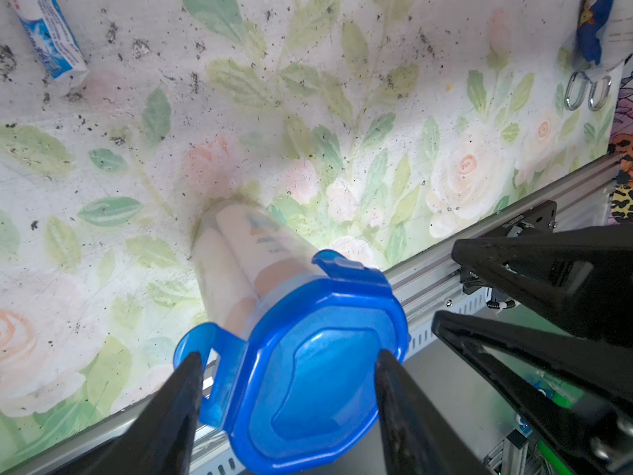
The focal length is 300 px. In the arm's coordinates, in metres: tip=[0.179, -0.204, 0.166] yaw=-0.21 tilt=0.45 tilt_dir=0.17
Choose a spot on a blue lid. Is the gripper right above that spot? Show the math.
Blue lid: at (291, 402)
Spot straight below the gripper: (278, 342)
Offset right in the image ≈ 0.004 m
Offset up in the image ≈ -0.029 m
Image right, in the arm's axes = (cos(yaw), sin(yaw)) = (cos(-0.21), sin(-0.21)) = (0.978, -0.208)
Image up, in the arm's axes = (-sin(yaw), cos(yaw)) = (0.208, 0.978)
Move = offset right × image right + offset up × image up = 0.004 × (0.978, -0.208) + (-0.029) × (0.208, 0.978) = (-0.002, -0.029) m
Goal = tip + move = (0.179, -0.204) + (-0.002, -0.029) = (0.177, -0.233) m
Length of the move = √((-0.002)² + (-0.029)²) = 0.029 m
Lined up (within 0.02 m)? 0.029 ≥ 0.02, so no
